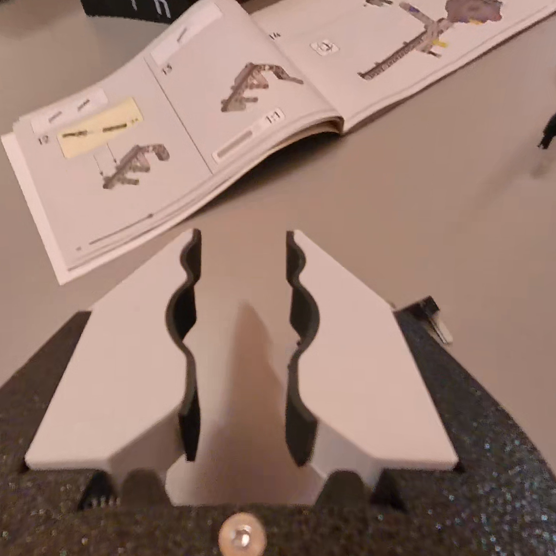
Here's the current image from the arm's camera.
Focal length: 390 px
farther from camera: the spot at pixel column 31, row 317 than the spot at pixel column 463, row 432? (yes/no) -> yes
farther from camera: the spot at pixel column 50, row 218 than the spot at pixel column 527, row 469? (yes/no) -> yes
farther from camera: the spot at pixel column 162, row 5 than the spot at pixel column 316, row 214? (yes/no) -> yes
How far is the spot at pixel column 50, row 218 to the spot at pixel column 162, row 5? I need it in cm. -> roughly 18.0cm
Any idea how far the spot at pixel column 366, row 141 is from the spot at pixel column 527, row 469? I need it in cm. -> roughly 21.1cm
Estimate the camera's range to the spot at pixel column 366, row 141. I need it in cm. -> roughly 24.3cm
